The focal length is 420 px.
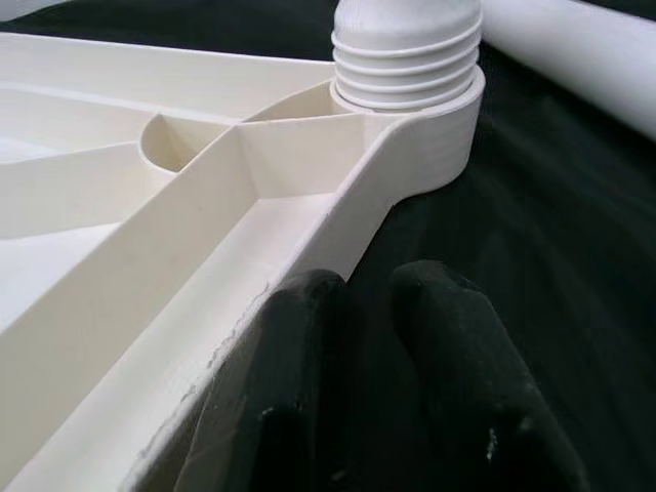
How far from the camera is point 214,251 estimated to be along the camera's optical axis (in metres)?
0.161

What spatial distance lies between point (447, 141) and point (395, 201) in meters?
0.028

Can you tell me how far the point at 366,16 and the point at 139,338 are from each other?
0.126 m

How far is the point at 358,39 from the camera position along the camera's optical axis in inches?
5.22

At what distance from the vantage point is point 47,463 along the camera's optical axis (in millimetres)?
110

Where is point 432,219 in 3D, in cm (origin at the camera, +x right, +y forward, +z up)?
(3.8, 15.4, 0.8)

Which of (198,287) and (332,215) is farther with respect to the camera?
(198,287)

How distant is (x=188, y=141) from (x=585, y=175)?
16.2 cm

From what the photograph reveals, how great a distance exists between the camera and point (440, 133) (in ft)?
0.475

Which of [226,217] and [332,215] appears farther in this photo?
[226,217]

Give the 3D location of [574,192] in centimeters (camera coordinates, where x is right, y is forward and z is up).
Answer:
(9.1, 15.3, 1.8)

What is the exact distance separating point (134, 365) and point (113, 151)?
0.267 ft

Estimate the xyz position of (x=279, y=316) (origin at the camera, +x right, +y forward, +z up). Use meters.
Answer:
(-0.008, 0.070, -0.013)

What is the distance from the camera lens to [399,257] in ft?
0.466

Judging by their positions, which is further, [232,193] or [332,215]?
[232,193]

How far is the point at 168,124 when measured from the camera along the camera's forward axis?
0.182 metres

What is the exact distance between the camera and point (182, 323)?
5.45 inches

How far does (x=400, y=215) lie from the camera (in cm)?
15.7

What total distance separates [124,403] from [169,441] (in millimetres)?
60

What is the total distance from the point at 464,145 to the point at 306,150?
0.060 meters

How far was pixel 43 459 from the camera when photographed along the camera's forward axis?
0.367 ft
